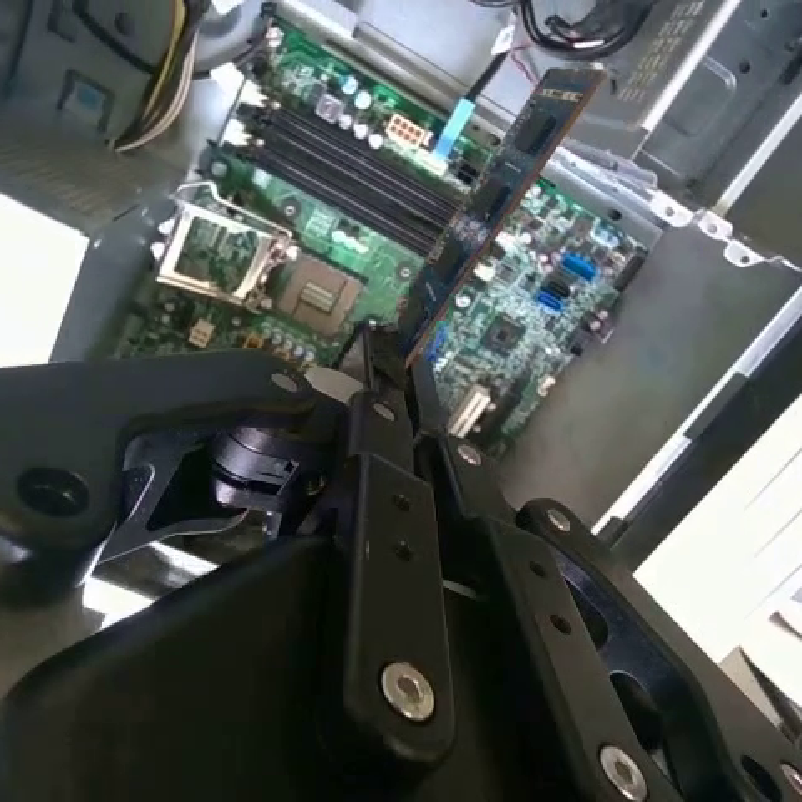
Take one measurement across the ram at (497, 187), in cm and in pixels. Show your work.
Actual size ≈ 6.8 cm
Edges: (401, 328), (579, 69)
Size in the image = √((579 - 401)² + (328 - 69)²) = 314 px
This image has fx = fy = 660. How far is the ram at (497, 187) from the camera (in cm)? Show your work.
Depth = focal length · actual size / size in the image = 660 · 6.8 / 314 = 14.3 cm
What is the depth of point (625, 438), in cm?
32.7
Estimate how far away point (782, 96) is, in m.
0.337
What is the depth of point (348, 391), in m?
0.136
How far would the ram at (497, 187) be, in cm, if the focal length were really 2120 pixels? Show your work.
Depth = focal length · actual size / size in the image = 2120 · 6.8 / 314 = 45.9 cm
